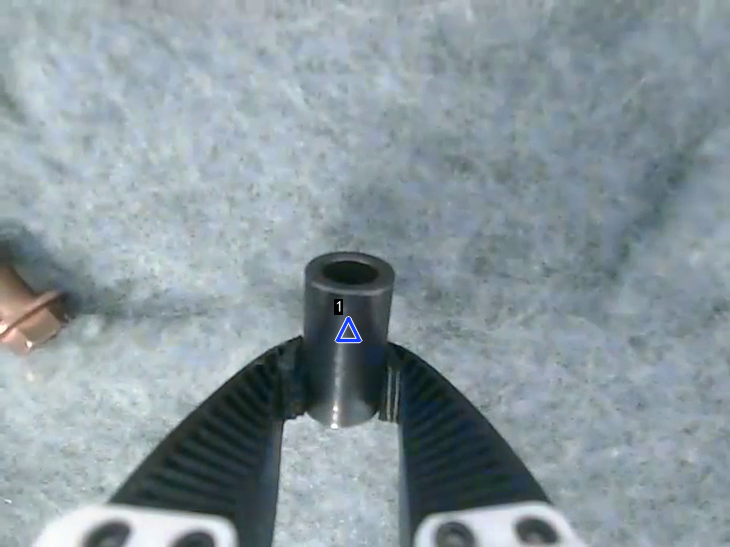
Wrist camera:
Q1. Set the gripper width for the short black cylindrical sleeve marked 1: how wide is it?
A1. About 19 mm.

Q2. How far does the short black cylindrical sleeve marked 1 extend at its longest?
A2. I'd guess 40 mm.

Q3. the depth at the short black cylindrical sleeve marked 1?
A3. The depth is 107 mm.

